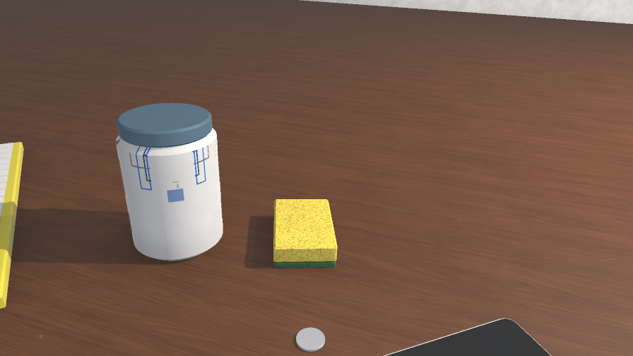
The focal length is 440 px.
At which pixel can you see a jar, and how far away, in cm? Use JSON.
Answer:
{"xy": [171, 179], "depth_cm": 37.9}

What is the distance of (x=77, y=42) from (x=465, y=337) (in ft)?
4.731

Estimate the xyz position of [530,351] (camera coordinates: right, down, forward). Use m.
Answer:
(0.161, 0.130, 0.330)

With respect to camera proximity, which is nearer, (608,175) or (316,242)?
(316,242)

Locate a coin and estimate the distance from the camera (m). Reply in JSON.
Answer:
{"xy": [310, 339], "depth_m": 0.341}

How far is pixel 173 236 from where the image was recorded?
0.405 metres

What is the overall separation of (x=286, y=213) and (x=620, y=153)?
589 millimetres

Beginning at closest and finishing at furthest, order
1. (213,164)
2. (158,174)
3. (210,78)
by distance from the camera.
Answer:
(158,174) < (213,164) < (210,78)

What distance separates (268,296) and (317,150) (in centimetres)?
33.2

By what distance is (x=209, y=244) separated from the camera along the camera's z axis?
1.413 feet

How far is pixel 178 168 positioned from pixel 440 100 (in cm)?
70.7

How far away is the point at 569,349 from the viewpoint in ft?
1.128

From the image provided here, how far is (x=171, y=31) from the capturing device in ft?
5.323

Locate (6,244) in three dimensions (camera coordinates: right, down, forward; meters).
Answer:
(-0.292, 0.063, 0.414)

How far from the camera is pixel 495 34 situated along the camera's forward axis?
186.1cm

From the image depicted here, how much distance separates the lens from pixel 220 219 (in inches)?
17.51

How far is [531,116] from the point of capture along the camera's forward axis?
871 millimetres

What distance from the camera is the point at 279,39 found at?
1562 millimetres

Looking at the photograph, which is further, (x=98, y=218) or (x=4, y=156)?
(x=4, y=156)

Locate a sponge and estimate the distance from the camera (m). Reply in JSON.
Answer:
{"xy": [304, 234], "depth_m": 0.429}
